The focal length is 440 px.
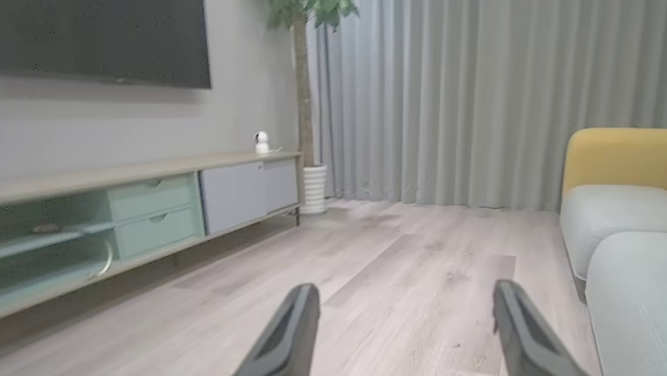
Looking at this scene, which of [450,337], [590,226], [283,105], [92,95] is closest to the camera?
[450,337]

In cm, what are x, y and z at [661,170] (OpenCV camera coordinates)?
(186.2, -12.4, 229.7)

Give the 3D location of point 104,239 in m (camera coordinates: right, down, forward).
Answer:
(-0.884, 0.209, 1.841)

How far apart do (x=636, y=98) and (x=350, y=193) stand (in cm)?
245.0

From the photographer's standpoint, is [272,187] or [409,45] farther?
[409,45]

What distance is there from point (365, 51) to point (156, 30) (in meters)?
1.92

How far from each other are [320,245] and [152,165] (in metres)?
0.95

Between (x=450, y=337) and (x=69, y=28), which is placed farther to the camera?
(x=69, y=28)

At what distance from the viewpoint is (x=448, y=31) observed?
3.61 metres

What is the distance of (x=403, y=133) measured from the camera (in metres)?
3.86

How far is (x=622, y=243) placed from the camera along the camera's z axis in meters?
1.24

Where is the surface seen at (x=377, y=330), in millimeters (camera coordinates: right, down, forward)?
(151, 495, 1488)

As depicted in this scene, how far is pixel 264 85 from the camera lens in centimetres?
337.7

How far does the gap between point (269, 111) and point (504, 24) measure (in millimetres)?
1893

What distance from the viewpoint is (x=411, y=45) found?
374.1 centimetres

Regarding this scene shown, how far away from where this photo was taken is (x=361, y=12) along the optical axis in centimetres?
387.4

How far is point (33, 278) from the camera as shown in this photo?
5.411 ft

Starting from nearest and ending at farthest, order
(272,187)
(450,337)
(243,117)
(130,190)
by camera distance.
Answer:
(450,337) < (130,190) < (272,187) < (243,117)

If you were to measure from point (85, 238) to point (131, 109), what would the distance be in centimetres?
76.2

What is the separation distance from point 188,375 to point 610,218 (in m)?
1.61

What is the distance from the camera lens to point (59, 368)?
138.1 centimetres

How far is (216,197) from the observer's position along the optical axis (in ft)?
7.62
